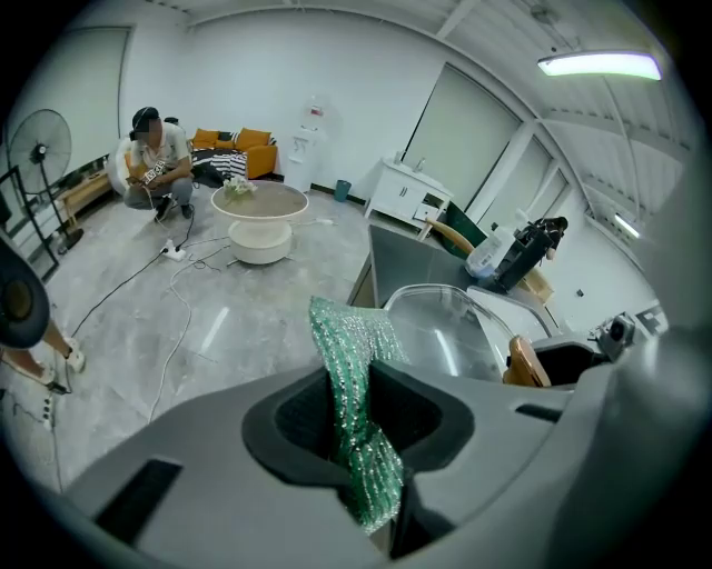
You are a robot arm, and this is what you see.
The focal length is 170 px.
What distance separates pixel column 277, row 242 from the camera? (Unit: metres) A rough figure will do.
around 1.0 metres
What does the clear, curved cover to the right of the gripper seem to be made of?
It seems to be made of clear plastic or glass.
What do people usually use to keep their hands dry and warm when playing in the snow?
Waterproof gloves or mittens
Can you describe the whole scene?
A gripper holds a piece of shiny fabric in a bright room with pale walls and a grey floor. A person is crouching or sitting low near a round table, and a sofa stands behind them. Cables run across the floor, and there is a standing fan off to the left.
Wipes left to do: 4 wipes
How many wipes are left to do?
4 wipes
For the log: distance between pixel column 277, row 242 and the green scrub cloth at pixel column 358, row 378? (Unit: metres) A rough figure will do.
around 1.1 metres
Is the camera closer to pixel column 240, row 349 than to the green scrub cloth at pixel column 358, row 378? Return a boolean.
false
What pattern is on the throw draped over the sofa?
Black and white stripes
